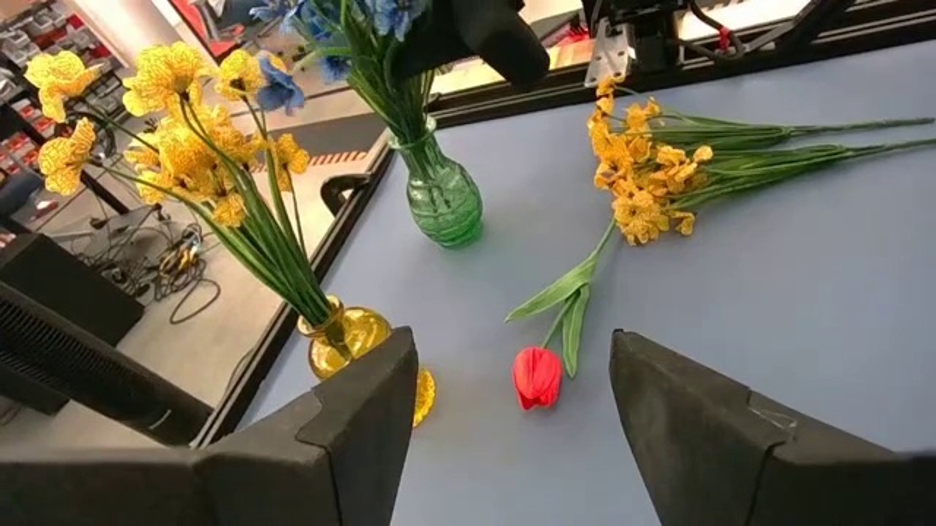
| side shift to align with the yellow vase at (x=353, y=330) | Left by 4 in. |
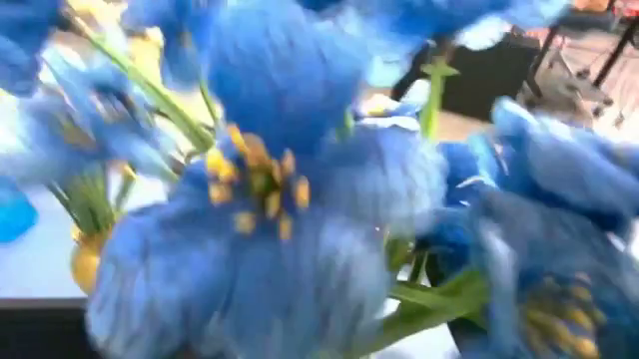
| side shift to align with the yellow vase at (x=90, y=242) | Left by 7 in. |
